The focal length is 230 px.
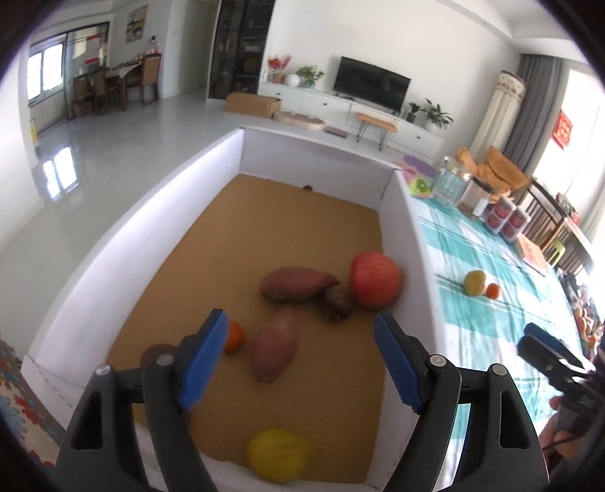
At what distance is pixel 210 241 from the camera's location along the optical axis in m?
0.299

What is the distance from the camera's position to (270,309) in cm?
25.1

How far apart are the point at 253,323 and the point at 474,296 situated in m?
0.386

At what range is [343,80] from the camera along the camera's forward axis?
2212mm

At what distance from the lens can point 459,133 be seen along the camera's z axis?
2.149 metres

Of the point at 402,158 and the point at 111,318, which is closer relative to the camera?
the point at 111,318

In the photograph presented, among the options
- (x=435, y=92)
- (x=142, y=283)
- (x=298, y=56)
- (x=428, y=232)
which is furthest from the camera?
(x=298, y=56)

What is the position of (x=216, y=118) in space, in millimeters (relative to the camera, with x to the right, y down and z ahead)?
(-960, -1523, 2262)

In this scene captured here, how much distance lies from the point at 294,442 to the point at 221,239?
0.843ft

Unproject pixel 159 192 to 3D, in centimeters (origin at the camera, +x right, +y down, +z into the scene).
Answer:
(-14.8, -6.1, 21.0)

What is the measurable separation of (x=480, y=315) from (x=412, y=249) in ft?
0.757

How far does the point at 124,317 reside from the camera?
0.192 metres

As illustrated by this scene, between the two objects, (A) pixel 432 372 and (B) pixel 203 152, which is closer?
(A) pixel 432 372

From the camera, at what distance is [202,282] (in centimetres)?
25.4

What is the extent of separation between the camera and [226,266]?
27.7 cm

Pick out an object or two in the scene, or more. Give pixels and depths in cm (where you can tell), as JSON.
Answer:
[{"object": "brown half fruit", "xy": [155, 352]}, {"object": "red apple", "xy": [374, 280], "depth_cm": 23.6}, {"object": "white-walled box", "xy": [401, 242], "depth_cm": 28.7}, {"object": "glass jar", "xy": [450, 186]}, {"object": "dark fruit", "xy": [335, 305], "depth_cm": 24.3}, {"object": "yellow lemon", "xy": [278, 456]}]

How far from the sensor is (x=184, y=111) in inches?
93.14

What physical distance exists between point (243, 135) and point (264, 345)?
0.359 m
